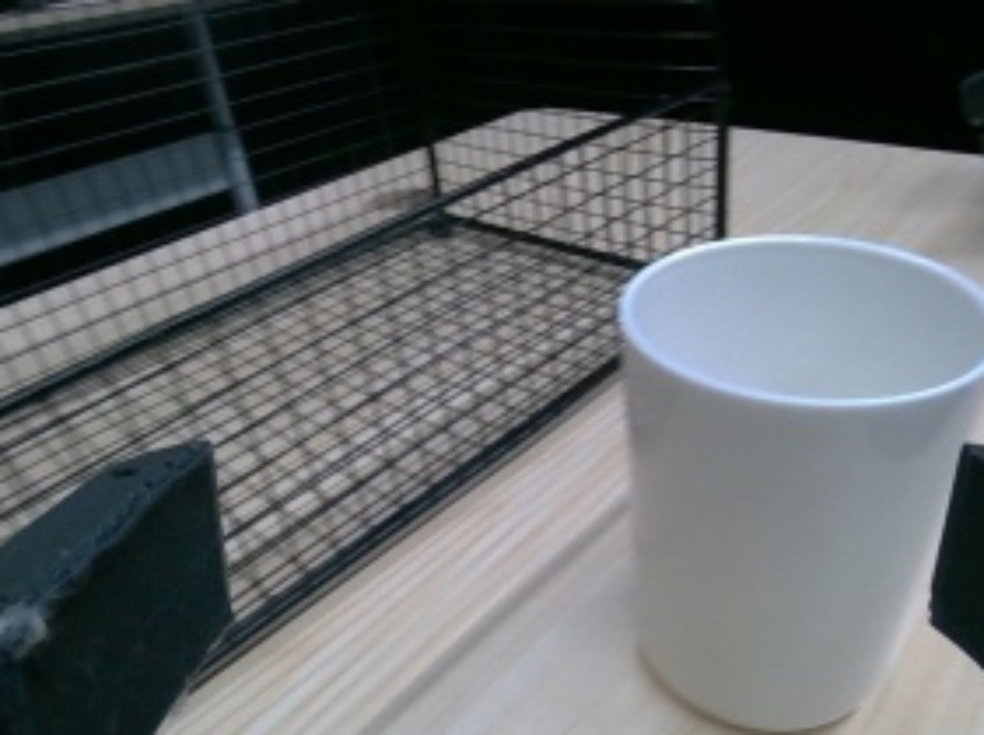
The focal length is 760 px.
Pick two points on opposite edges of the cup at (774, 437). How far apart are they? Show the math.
True size ≈ 11.8 cm
Endpoints: (687, 704), (840, 239)
Size in the image = √((840 - 687)² + (704 - 239)²) = 490 px
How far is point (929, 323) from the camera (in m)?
0.17
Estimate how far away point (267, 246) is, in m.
0.50
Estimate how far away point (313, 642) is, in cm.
22.4
